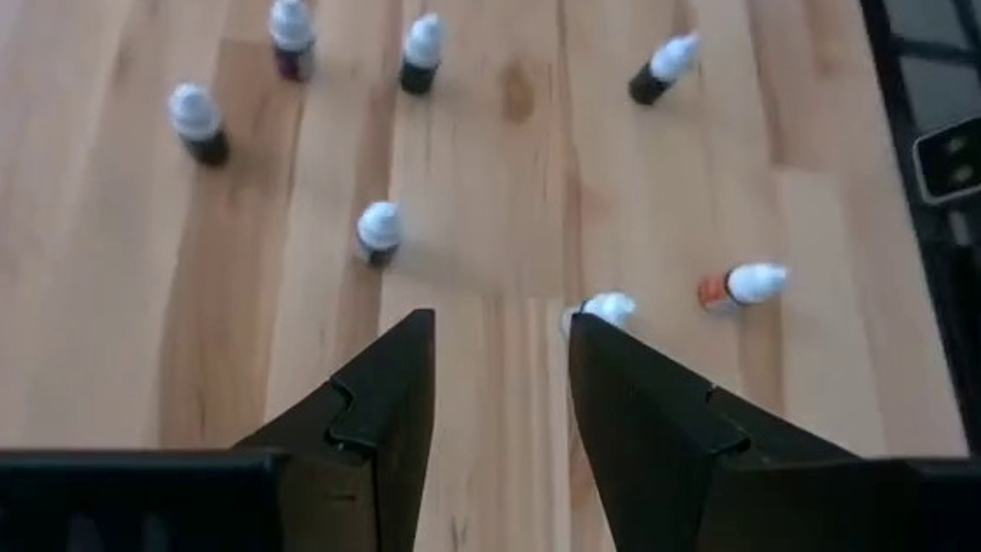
Which way should the gripper move sideways to back away from the small bottle at (672,60), left or right, from the camera's view?
left

For the small bottle at (672,60) to come late in a sideways sweep across the picture, which side should the sweep start on, right or left?
left

